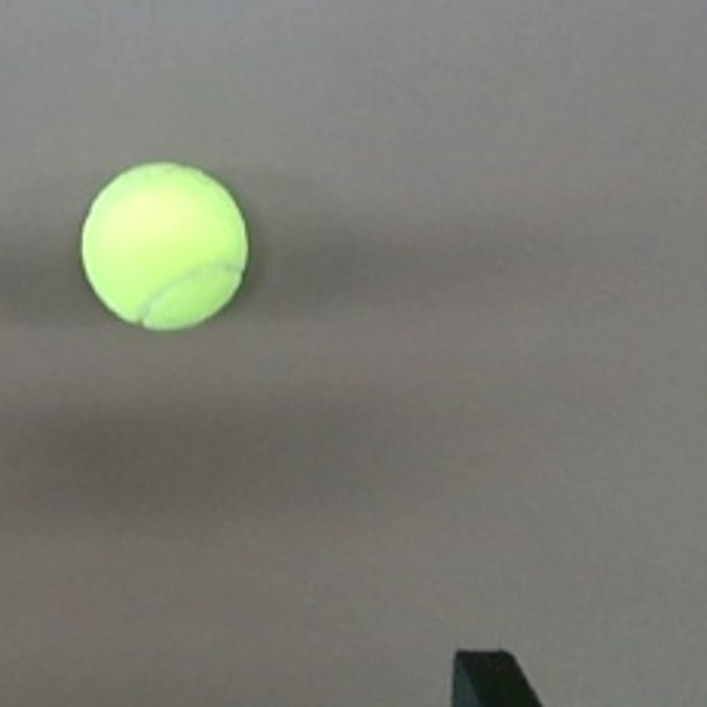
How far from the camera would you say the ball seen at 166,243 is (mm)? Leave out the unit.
458
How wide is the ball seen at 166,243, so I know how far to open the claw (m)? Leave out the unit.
0.066
